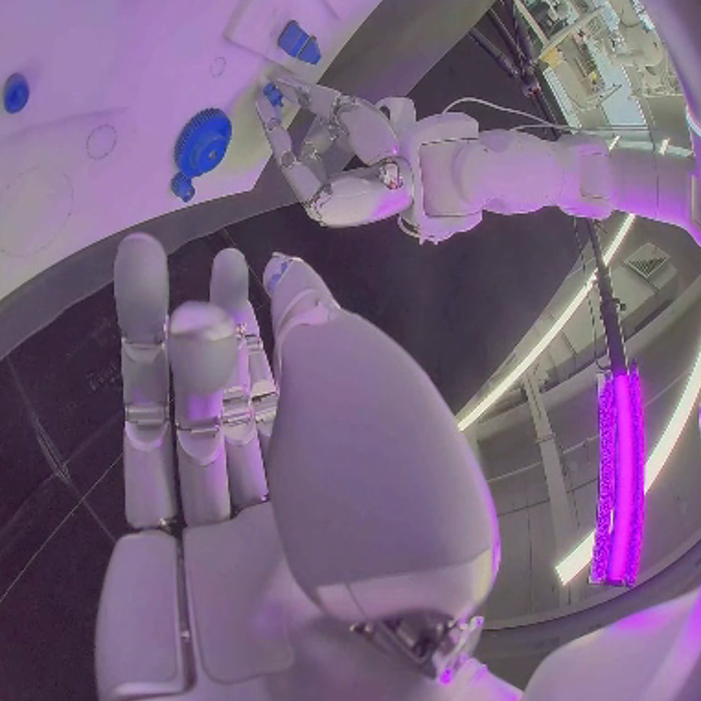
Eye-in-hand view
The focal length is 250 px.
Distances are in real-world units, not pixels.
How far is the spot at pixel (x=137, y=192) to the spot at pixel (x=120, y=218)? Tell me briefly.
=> Around 0.026 meters, point to point.
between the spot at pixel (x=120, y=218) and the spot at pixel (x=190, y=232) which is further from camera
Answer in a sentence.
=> The more distant is the spot at pixel (x=190, y=232).
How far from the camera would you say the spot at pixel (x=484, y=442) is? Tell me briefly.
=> Around 2.459 meters.
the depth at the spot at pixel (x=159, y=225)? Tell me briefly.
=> Depth: 0.214 meters.
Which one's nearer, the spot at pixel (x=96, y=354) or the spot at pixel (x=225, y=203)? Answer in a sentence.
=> The spot at pixel (x=225, y=203) sits closer.
